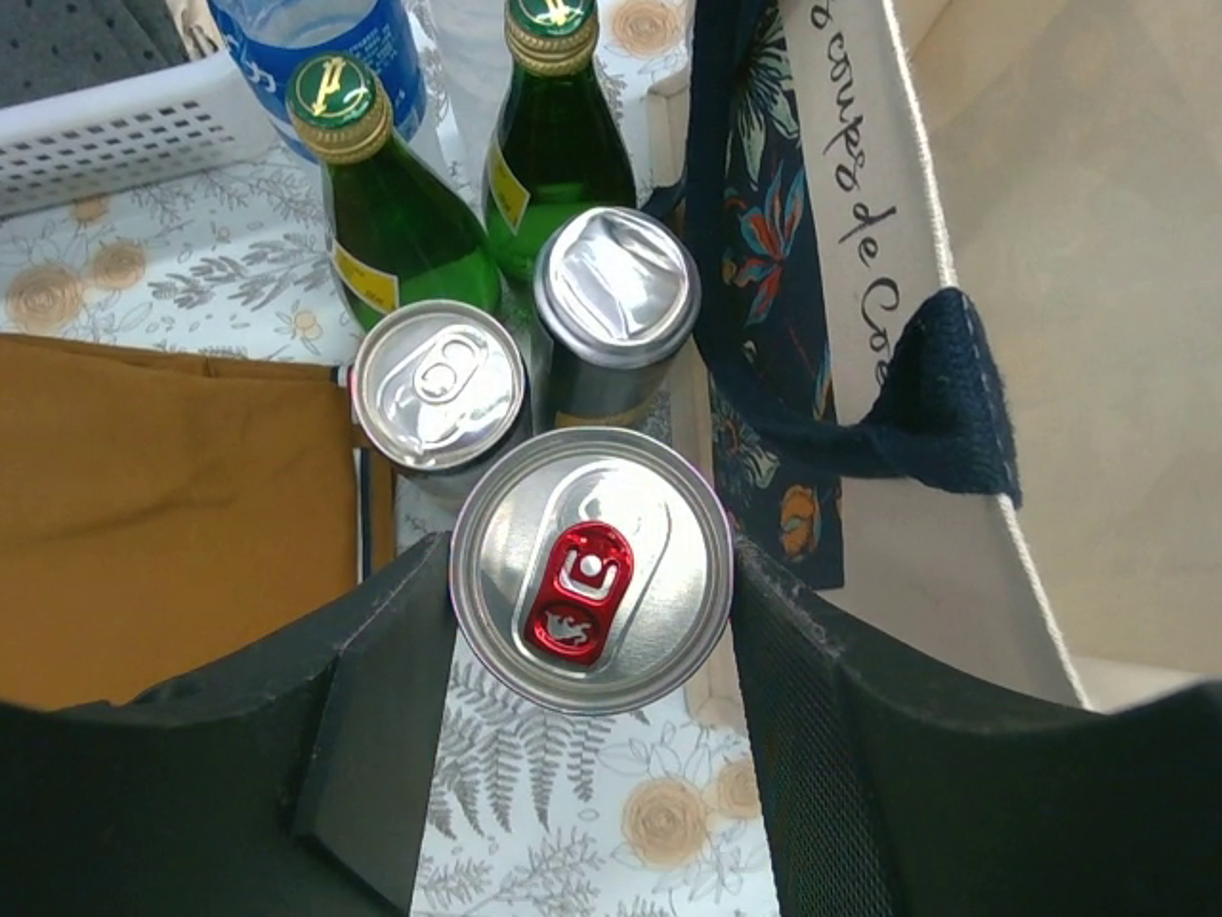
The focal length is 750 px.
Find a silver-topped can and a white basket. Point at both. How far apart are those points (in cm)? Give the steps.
Silver-topped can: at (592, 554), depth ~ 13.2 cm
White basket: at (184, 119), depth ~ 33.6 cm
Offset in the image plane ~ 25.4 cm
Depth offset = 33.6 - 13.2 = 20.4 cm
Total distance = sqrt(offset in the image plane**2 + depth offset**2) = sqrt(25.4**2 + 20.4**2) = 32.6 cm
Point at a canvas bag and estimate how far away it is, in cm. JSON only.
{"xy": [881, 488], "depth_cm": 16.7}
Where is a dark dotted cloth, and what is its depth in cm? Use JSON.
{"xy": [62, 46], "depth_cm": 34.6}
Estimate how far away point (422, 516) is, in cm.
37.0
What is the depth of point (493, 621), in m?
0.133
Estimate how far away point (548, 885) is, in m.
0.342
